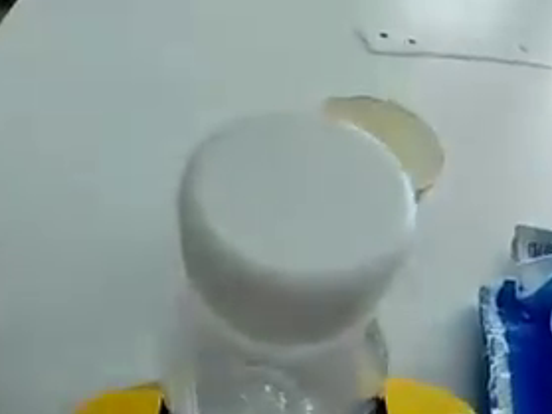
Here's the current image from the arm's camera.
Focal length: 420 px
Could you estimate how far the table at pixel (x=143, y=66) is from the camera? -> 36.5 centimeters
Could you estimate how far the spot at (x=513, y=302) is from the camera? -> 21.3 centimeters
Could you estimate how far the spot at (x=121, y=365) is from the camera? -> 19.9 centimeters
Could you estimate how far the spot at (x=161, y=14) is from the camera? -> 43.4 centimeters
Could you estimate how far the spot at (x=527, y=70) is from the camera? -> 44.1 centimeters
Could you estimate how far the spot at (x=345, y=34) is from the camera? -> 42.9 centimeters
